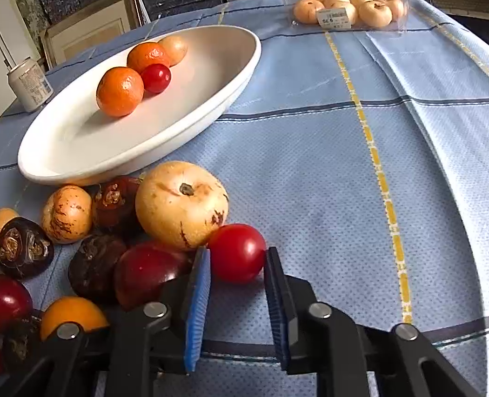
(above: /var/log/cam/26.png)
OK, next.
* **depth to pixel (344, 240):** 13 centimetres.
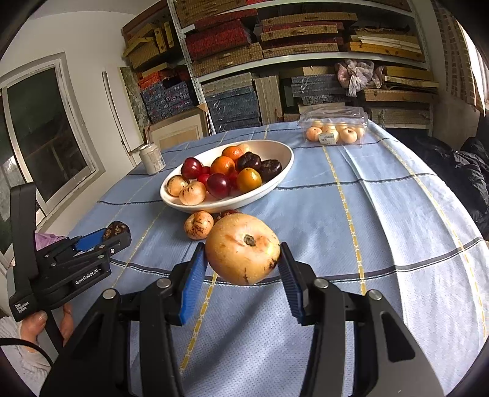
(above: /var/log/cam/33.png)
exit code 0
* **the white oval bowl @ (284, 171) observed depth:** 27 centimetres.
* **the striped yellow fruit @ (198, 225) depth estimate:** 23 centimetres.
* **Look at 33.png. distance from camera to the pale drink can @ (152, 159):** 51 centimetres.
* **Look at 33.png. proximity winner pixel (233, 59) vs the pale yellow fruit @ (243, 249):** The pale yellow fruit @ (243, 249).
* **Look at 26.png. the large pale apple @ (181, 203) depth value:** 13 centimetres.
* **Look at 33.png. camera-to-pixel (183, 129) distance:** 137 centimetres.
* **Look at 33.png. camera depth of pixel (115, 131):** 125 centimetres.
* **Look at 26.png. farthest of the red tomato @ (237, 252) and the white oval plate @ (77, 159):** The white oval plate.
